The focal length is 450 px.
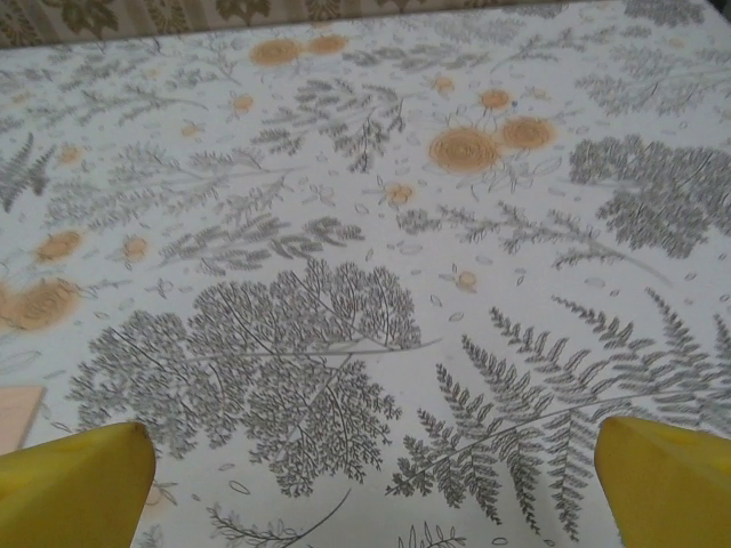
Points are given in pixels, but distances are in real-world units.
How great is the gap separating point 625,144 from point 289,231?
201mm

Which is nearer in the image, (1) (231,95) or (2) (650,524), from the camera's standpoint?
(2) (650,524)

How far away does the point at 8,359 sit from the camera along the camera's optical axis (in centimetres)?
20.5

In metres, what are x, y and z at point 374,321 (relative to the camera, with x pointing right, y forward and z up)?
(0.002, 0.204, -0.022)

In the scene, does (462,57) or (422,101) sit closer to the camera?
(422,101)

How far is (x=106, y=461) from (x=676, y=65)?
38.4 cm

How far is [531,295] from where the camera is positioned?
0.206m

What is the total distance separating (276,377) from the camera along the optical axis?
19.1cm

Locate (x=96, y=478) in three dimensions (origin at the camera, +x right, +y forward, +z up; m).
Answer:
(-0.047, 0.076, -0.036)

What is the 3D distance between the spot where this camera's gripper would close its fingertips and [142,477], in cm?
4.8

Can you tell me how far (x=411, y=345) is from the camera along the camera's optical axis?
0.195 metres

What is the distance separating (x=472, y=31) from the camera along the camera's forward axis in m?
0.345

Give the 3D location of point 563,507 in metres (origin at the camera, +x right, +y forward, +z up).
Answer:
(0.069, 0.155, -0.082)

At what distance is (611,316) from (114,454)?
0.635 ft

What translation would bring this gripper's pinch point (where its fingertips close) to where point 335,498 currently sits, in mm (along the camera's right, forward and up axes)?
(-13, 69, -47)

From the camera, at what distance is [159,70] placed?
34.4cm

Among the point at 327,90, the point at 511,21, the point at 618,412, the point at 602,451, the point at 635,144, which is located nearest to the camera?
the point at 602,451

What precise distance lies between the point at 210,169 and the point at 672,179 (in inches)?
10.42

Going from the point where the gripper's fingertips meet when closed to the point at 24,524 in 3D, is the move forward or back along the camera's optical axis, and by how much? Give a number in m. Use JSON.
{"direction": "back", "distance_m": 0.032}

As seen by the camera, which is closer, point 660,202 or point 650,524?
point 650,524

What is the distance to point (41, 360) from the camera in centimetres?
20.3

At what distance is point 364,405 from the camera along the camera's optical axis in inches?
7.14

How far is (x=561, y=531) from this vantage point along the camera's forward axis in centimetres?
15.1

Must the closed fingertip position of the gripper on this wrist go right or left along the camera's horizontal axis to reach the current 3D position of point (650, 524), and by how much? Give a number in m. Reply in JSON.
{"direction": "right", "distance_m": 0.049}

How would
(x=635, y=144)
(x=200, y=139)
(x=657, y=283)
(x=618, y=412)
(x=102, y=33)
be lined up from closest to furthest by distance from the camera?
(x=618, y=412)
(x=657, y=283)
(x=635, y=144)
(x=200, y=139)
(x=102, y=33)

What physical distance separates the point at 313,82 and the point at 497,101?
0.129m

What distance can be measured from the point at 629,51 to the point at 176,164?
322 millimetres
